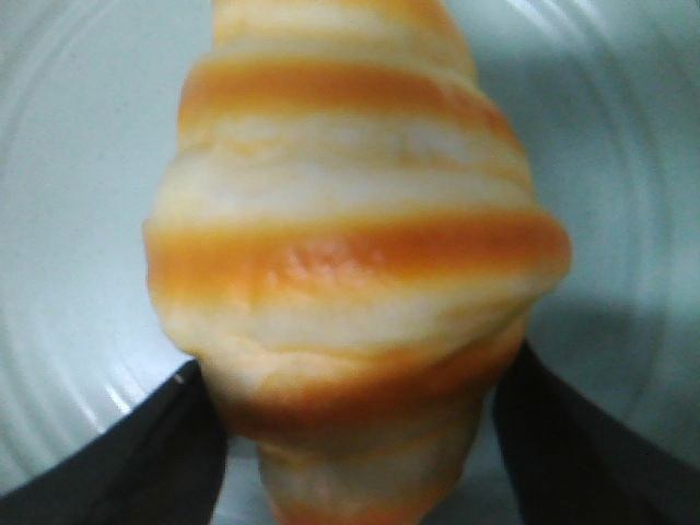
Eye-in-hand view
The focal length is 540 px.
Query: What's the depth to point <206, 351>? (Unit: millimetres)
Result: approx. 90 millimetres
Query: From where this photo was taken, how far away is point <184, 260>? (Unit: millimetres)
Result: approx. 88 millimetres
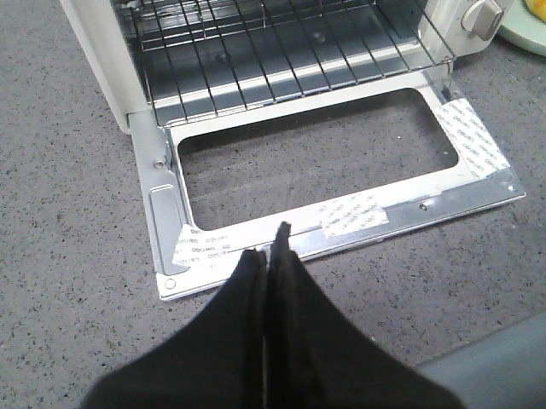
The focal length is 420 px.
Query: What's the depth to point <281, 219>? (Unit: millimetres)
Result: approx. 312 millimetres
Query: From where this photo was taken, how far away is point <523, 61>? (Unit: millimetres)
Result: approx. 451 millimetres
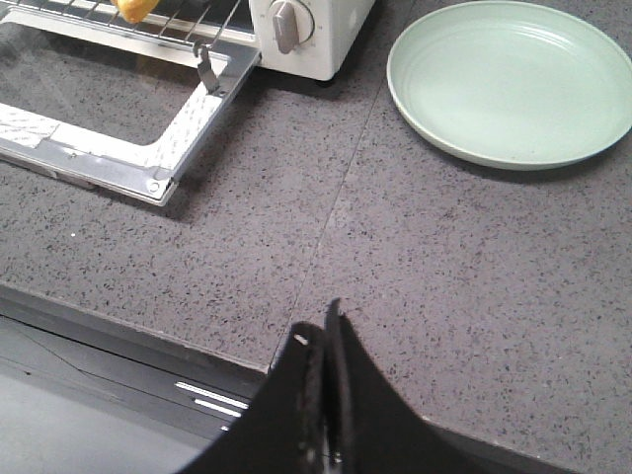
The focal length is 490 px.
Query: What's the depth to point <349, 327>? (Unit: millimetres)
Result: approx. 110 millimetres
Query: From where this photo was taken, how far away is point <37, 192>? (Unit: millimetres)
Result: approx. 387 millimetres
